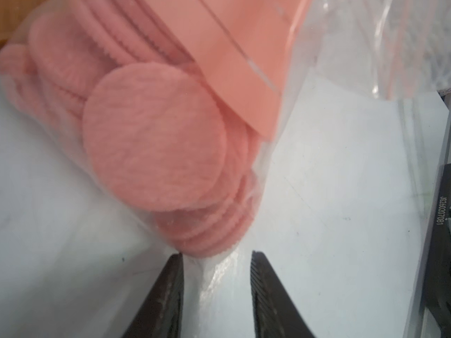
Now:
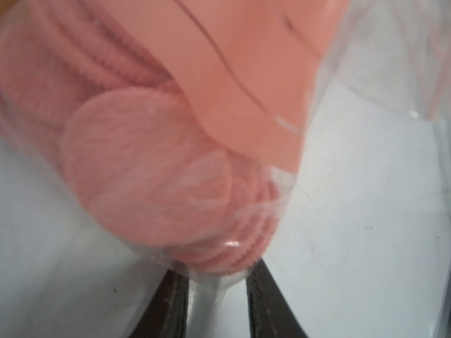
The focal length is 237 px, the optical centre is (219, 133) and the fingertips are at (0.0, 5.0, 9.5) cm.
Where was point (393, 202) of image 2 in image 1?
[368, 199]
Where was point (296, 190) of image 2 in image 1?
[282, 181]
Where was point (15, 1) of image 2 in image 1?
out of view
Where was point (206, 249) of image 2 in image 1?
[197, 222]
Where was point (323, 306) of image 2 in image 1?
[307, 285]
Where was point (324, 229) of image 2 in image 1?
[307, 216]
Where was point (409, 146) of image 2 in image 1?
[381, 152]
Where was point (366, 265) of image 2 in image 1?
[345, 251]
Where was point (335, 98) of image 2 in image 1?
[315, 96]
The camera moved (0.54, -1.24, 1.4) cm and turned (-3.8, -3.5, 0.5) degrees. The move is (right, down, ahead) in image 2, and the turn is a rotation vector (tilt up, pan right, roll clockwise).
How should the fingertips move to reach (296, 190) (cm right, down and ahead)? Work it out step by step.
Same point in image 1: (282, 181)
Lens distortion: small
Without the rotation = (282, 181) rotated by (3.8, 3.5, -0.5) degrees = (297, 165)
Shift in y = 165 - 190 = -25 px
Pixels from centre = 165 - 133 = 32 px
Depth = (focal length · move down - pixels from centre · move ahead) / shift = (237 · (-1.24) - 32 · 1.4) / (-25) = (-293.88 - 44.8) / (-25) = -338.68 / (-25) = 13.5 cm
Right of the camera ≈ 4.4 cm
Down from the camera ≈ 3.1 cm
Offset = (right, down, depth) - fingertips = (4.4, 3.1, 13.5) - (0.0, 5.0, 9.5) = (4.4, -1.9, 4.0) cm
Would closing now pinch that exact spot? no
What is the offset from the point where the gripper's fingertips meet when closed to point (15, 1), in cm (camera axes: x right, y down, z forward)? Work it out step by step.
Same point in image 1: out of view, so can't triangulate
Depth by eye ≈ 9.2 cm
Right of the camera ≈ -8.0 cm
Down from the camera ≈ -4.9 cm
Offset = (right, down, depth) - fingertips = (-8.0, -4.9, 9.2) - (0.0, 5.0, 9.5) = (-8.0, -9.9, -0.3) cm
Would closing now pinch that exact spot? no
